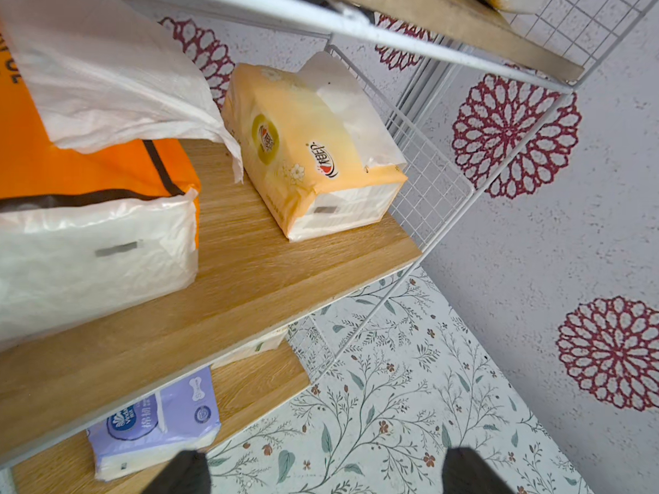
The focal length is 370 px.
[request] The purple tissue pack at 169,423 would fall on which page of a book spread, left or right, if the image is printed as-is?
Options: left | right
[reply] left
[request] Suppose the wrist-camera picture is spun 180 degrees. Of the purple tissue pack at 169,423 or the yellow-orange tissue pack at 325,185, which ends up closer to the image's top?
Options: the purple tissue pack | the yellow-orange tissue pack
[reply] the purple tissue pack
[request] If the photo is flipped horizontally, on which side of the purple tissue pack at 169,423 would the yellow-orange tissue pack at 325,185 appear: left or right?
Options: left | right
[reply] left
